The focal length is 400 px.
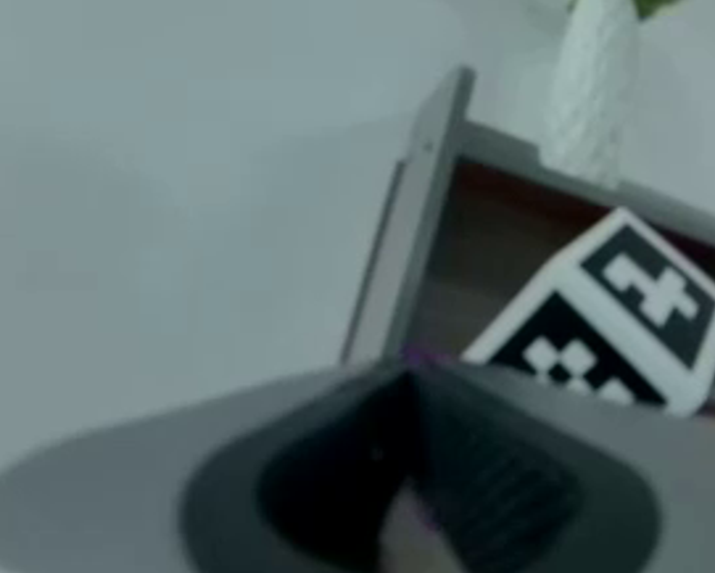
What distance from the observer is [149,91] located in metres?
0.32

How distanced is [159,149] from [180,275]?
11.5 cm

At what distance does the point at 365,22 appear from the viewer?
31.9 centimetres

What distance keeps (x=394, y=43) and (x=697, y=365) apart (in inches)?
13.73

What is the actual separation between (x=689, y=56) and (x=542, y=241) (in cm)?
34.3

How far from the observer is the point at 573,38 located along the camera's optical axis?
0.24 meters

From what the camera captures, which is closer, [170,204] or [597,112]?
[597,112]

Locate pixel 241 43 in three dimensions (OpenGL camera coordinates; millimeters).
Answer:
(-114, 217, -316)

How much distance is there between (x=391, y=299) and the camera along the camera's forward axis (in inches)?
9.59

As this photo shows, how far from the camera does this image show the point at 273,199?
0.35m

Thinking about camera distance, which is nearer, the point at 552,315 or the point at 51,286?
the point at 552,315

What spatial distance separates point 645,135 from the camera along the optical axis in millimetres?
363

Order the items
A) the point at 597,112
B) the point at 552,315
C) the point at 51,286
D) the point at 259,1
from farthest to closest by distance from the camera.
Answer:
the point at 51,286 → the point at 259,1 → the point at 597,112 → the point at 552,315

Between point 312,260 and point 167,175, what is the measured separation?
15.2 centimetres

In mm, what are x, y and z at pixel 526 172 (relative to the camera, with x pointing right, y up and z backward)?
(104, 66, -223)

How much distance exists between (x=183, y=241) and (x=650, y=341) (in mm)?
347

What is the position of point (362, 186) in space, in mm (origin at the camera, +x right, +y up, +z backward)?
(4, 89, -349)

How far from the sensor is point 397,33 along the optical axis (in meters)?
0.32

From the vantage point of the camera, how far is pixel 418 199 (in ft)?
0.78

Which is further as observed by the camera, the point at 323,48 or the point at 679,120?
the point at 679,120

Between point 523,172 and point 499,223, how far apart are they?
0.482 feet

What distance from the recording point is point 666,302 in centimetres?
11.7

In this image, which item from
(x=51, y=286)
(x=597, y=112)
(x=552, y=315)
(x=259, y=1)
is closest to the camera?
(x=552, y=315)
